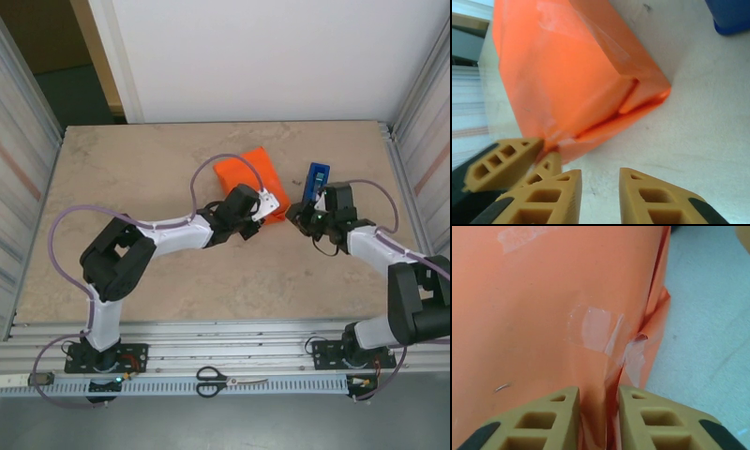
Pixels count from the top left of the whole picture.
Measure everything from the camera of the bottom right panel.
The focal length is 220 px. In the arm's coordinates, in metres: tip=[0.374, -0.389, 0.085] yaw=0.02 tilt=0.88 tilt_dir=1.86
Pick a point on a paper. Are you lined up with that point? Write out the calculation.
Paper: pixel (503, 322)
Going straight down, the gripper lands at: (598, 395)
Offset right in the picture: about -0.048 m
Offset up in the picture: about 0.035 m
Picture right, in the arm's axes = (cos(yaw), sin(yaw)) = (cos(0.02), sin(0.02)) = (1.000, 0.020)
Picture up, in the arm's axes = (-sin(yaw), cos(yaw)) = (-0.020, 1.000)
Move = offset right * picture right + offset up * picture up = -0.048 * (1.000, 0.020) + 0.035 * (-0.020, 1.000) = (-0.049, 0.034) m
Goal = tip + move = (0.374, -0.389) + (-0.049, 0.034) = (0.325, -0.355) m
Length of the move = sqrt((-0.049)^2 + 0.034^2) = 0.060 m
Lined up (within 0.02 m)? 0.060 >= 0.02, so no
